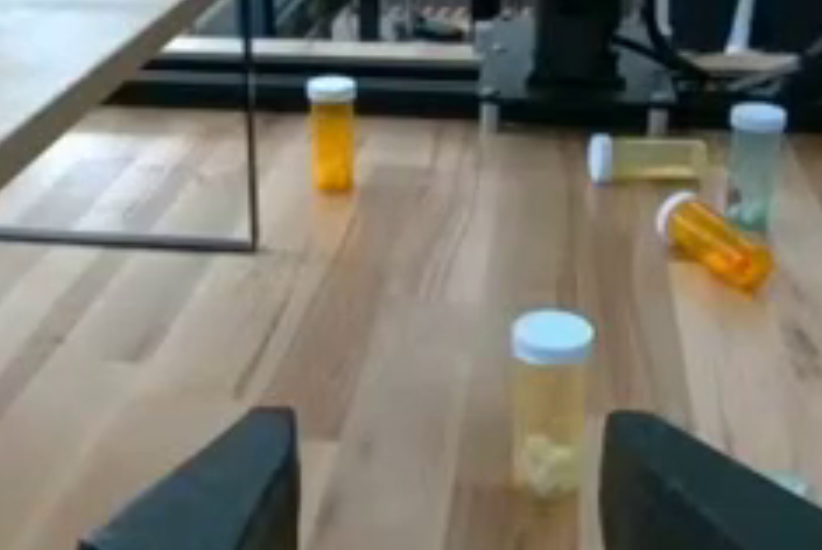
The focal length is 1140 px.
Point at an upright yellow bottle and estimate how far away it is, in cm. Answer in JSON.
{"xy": [554, 404], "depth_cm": 37.8}
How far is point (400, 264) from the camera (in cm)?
54.9
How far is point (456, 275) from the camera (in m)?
0.540
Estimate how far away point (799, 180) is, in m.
0.641
